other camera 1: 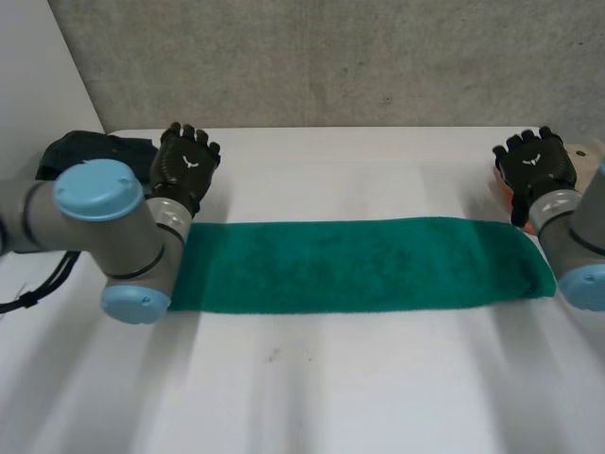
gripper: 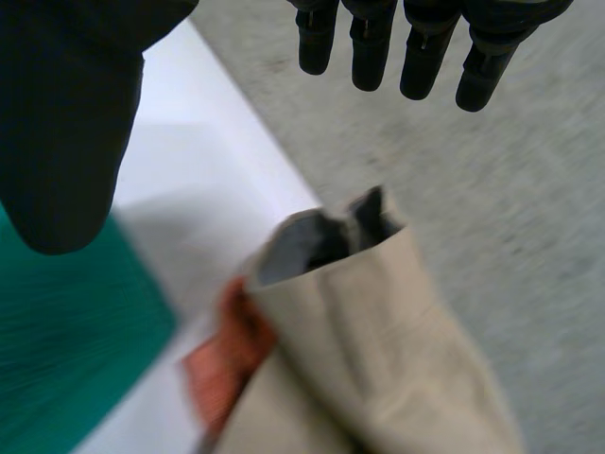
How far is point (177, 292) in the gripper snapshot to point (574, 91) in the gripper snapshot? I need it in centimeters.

53.3 cm.

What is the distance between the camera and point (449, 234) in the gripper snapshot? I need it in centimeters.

55.7 cm.

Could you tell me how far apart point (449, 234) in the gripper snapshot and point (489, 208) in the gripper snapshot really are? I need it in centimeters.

6.6 cm.

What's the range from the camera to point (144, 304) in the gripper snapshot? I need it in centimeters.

21.7 cm.

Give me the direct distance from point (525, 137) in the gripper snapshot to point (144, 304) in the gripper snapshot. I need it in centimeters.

51.3 cm.

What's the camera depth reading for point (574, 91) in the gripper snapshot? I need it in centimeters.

47.1 cm.

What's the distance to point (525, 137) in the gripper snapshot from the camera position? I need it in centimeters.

49.8 cm.

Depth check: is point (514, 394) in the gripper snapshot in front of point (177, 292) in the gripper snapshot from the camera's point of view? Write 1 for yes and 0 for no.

0

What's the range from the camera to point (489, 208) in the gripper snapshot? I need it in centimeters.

53.4 cm.

